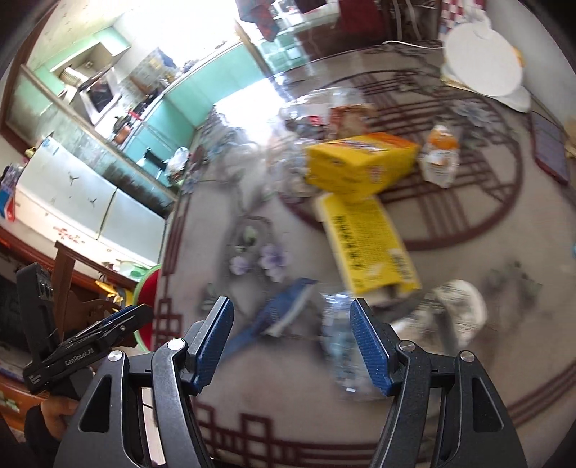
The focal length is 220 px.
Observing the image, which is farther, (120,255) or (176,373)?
(120,255)

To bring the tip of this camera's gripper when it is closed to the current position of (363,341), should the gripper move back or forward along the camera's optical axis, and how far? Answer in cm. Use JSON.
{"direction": "back", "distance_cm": 3.8}

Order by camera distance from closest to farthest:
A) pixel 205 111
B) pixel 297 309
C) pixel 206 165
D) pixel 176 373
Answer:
pixel 176 373, pixel 297 309, pixel 206 165, pixel 205 111

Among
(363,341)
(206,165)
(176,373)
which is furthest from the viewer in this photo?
(206,165)

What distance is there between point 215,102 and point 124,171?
1.487 meters

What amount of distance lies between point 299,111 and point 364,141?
0.207 m

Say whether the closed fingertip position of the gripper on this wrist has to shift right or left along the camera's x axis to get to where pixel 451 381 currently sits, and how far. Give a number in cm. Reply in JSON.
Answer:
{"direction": "right", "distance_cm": 6.1}

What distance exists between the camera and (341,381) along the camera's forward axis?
18.5 centimetres

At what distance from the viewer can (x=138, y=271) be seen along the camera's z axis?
1553 millimetres

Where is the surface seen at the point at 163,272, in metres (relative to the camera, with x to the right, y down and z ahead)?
(-0.237, 0.055, 0.370)

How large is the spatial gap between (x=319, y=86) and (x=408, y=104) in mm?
227

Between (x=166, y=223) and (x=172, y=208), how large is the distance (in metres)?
0.153

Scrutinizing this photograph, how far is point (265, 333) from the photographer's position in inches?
9.50

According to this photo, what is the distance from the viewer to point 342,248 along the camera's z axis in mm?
195

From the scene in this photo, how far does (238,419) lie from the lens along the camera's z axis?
0.203m

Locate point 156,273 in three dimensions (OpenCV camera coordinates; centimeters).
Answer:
(-35.7, 8.0, 52.2)

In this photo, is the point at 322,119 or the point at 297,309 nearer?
the point at 297,309

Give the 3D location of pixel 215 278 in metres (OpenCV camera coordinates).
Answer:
(-0.107, 0.051, 0.307)

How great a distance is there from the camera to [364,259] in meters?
0.179

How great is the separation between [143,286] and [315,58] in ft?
4.125

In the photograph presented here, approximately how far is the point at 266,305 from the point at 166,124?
2.682 meters

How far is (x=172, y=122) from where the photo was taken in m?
2.111

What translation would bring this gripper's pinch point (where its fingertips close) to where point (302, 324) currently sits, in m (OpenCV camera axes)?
(0.013, 0.051, 0.099)

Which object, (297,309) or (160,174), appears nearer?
(297,309)

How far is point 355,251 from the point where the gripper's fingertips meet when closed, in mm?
86

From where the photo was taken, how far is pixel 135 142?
5.170 ft

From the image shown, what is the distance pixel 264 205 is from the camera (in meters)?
0.324
